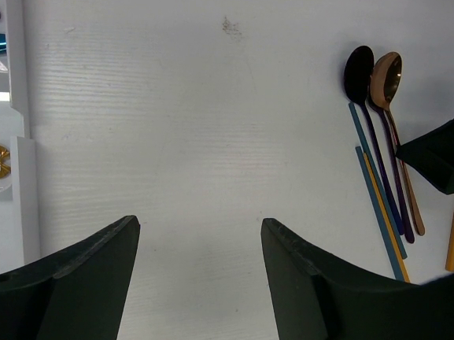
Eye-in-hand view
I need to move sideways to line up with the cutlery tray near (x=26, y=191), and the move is 12 cm left.
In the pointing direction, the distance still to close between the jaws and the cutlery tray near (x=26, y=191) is 5 cm.
